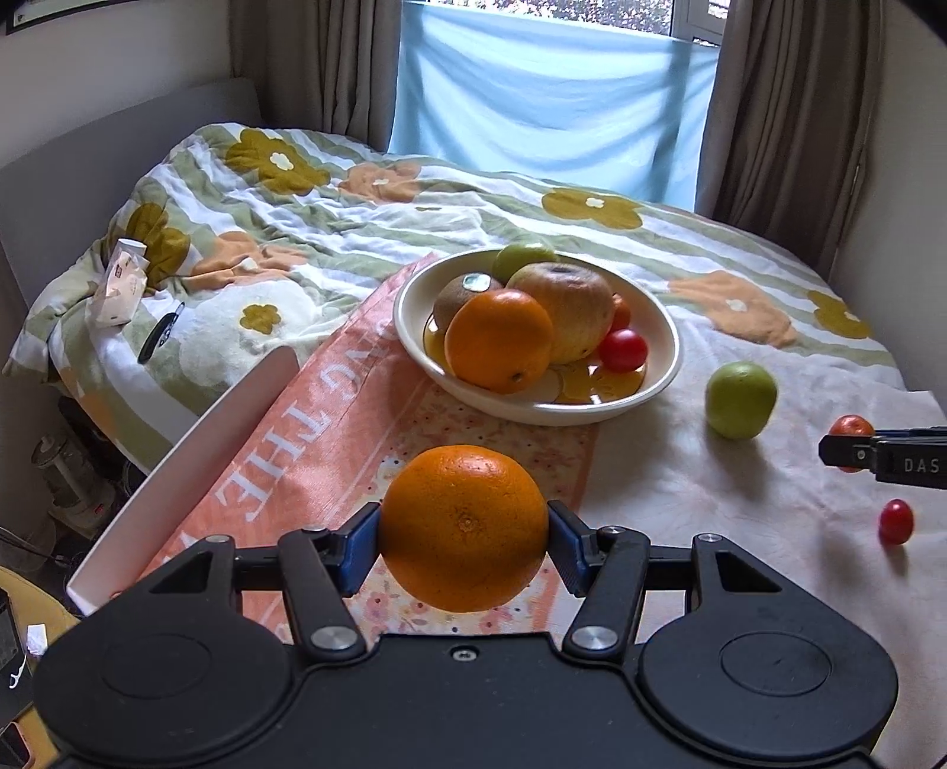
The displacement taking the large orange at [465, 519] to the green fruit at [741, 391], expressed in the camera's left/right, up/down and forward/back, is 17.3 centimeters right, 4.2 centimeters up and 11.8 centimeters forward.
Shifting the big yellowish apple at [573, 294] onto where the large orange at [465, 519] is means going, along the camera's axes, 6.5 centimeters left, 9.9 centimeters down and 13.1 centimeters back.
